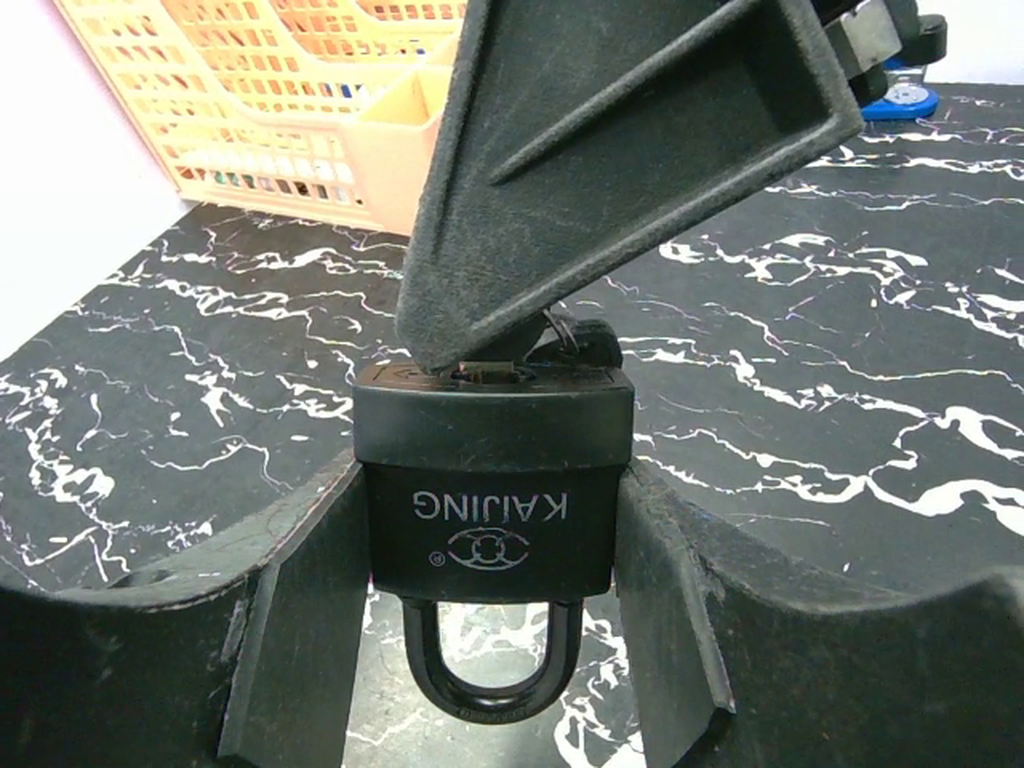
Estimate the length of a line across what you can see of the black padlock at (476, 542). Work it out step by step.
Real span ≈ 5.0 cm
Edges: (372, 542), (613, 544)
Apparent span = sqrt((613 - 372)^2 + (544 - 542)^2) = 241 px
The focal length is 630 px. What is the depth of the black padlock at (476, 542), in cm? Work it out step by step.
Depth = focal length * real span / apparent span = 630 * 5.0 / 241 = 13.1 cm
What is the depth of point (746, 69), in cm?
9.5
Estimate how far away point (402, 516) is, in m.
0.126
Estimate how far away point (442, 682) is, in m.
0.144
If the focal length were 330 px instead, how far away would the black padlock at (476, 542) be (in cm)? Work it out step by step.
Depth = focal length * real span / apparent span = 330 * 5.0 / 241 = 6.8 cm
